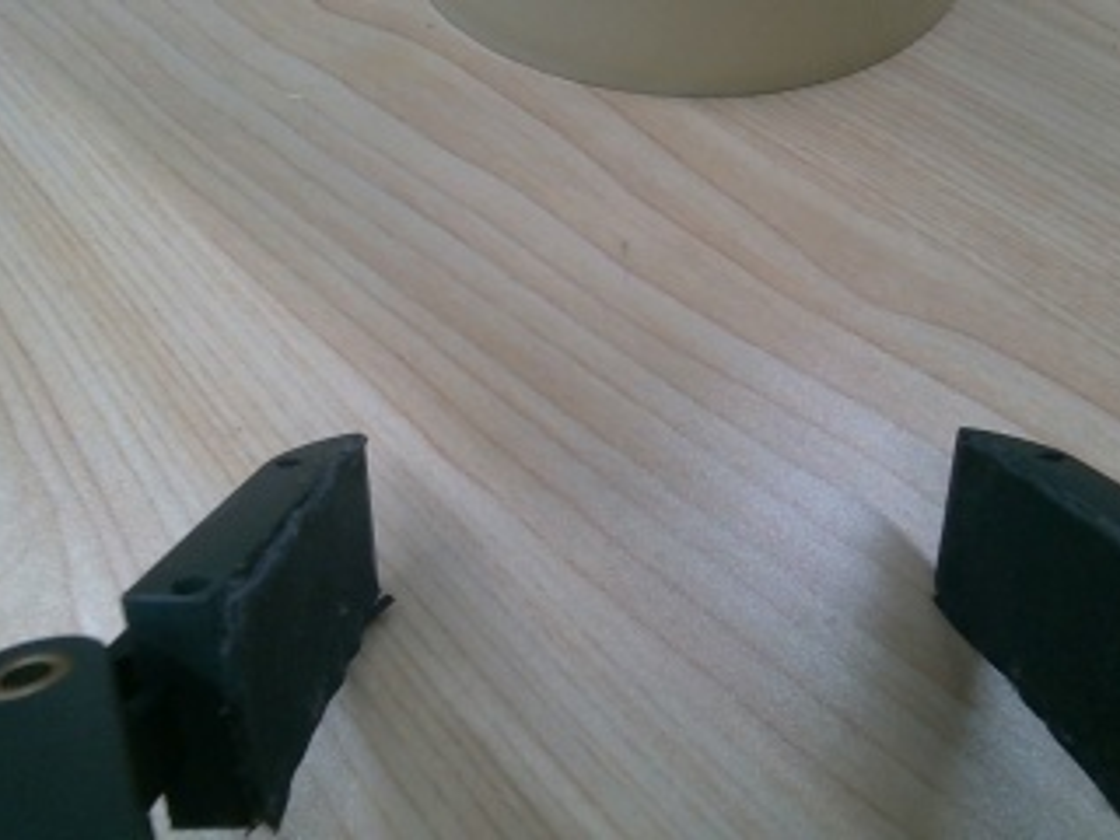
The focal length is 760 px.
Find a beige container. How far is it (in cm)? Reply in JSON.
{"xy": [691, 47], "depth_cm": 14.2}
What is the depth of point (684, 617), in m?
0.100
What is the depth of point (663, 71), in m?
0.146
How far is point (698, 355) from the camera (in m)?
0.121
